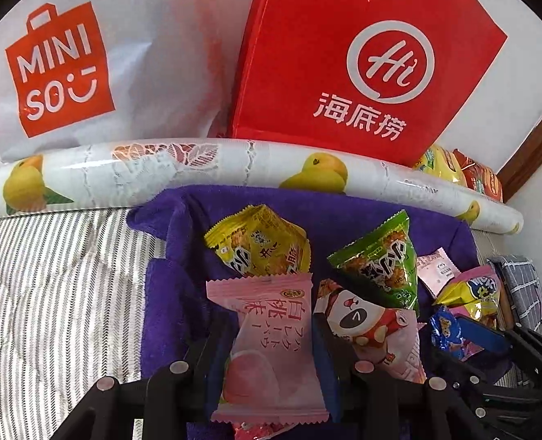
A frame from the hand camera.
Pixel 248,64 — depth?
0.166 m
From where this photo was taken, how far away is pixel 102,300?
0.146 m
Determine the distance from pixel 248,98 to pixel 101,202.
0.146 m
what's the real distance pixel 102,300 to pixel 132,64
0.164 m
